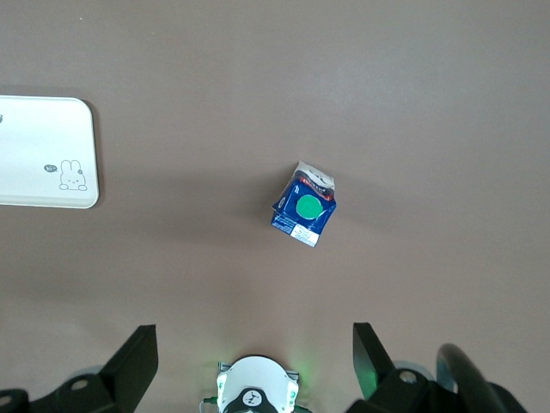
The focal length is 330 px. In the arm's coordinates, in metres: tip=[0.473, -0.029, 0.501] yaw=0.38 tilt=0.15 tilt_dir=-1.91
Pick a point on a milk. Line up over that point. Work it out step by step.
Milk: pixel (303, 214)
Where the gripper would land: (288, 200)
Error right in the picture ≈ 0.022 m
Error up in the picture ≈ -0.018 m
Picture right, in the arm's axes = (cos(yaw), sin(yaw)) = (cos(0.38), sin(0.38)) = (0.929, 0.371)
Picture up, in the arm's axes = (-sin(yaw), cos(yaw)) = (-0.371, 0.929)
Move = error right * picture right + error up * picture up = 0.022 * (0.929, 0.371) + (-0.018) * (-0.371, 0.929) = (0.027, -0.009) m
Goal = tip + move = (0.473, -0.029) + (0.027, -0.009) = (0.500, -0.038) m
Length of the move = sqrt(0.027^2 + (-0.009)^2) = 0.028 m
Lined up before the move (within 0.02 m)? 0.028 >= 0.02, so no
